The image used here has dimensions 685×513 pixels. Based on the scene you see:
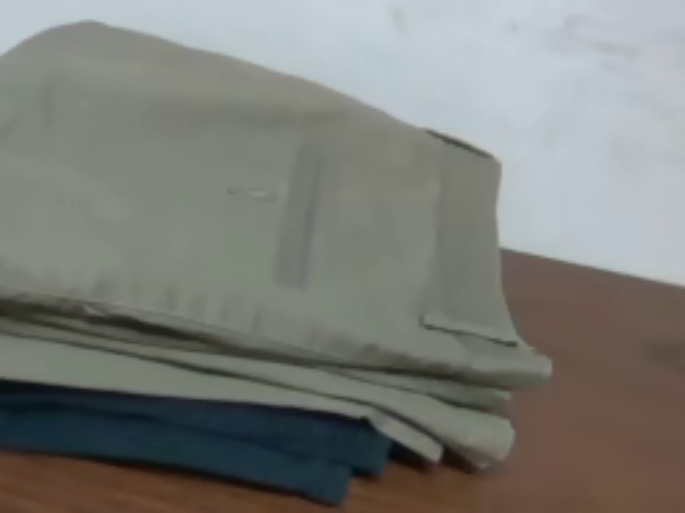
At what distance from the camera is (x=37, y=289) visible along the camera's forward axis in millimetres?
329

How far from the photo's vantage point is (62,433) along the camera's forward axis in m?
0.351

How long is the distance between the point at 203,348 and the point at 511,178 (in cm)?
30.7

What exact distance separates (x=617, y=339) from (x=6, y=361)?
35.0 centimetres

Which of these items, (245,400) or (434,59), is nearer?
(245,400)

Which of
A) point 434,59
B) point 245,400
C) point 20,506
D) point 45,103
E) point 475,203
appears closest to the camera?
point 20,506

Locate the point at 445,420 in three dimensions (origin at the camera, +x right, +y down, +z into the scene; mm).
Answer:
(42, 68, 371)

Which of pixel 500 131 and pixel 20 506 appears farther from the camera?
pixel 500 131

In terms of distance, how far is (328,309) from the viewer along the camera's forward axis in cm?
37.1

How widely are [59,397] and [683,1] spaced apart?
0.417 metres

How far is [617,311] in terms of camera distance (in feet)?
1.869

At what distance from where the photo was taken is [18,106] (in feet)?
1.363

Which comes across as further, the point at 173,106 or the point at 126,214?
the point at 173,106

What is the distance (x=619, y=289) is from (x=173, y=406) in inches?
13.82

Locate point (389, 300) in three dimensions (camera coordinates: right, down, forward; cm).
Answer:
(2.0, 2.0, 39.2)

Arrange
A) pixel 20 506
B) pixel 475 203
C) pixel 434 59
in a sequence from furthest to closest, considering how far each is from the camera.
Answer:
pixel 434 59 → pixel 475 203 → pixel 20 506

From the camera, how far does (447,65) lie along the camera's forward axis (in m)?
0.569

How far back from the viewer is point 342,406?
358 millimetres

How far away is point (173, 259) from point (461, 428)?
13.8 centimetres

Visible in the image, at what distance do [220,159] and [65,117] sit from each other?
2.92 inches

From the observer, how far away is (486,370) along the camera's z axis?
1.227 feet

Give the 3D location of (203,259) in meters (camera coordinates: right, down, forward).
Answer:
(-0.057, 0.002, 0.370)

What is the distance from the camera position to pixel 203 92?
1.582ft
